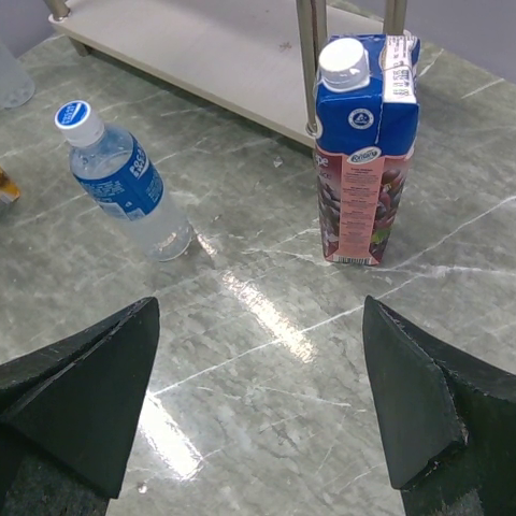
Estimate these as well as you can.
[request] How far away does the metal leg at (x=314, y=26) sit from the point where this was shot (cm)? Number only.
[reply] 34.7
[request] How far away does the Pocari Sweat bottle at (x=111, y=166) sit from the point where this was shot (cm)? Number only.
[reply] 35.2
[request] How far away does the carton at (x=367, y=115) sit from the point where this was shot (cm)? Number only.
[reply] 26.9
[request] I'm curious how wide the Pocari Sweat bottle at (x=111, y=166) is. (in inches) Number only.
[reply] 2.3
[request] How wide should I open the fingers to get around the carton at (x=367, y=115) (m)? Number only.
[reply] 0.067
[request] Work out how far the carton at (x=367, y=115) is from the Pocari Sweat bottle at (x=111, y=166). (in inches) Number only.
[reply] 8.4
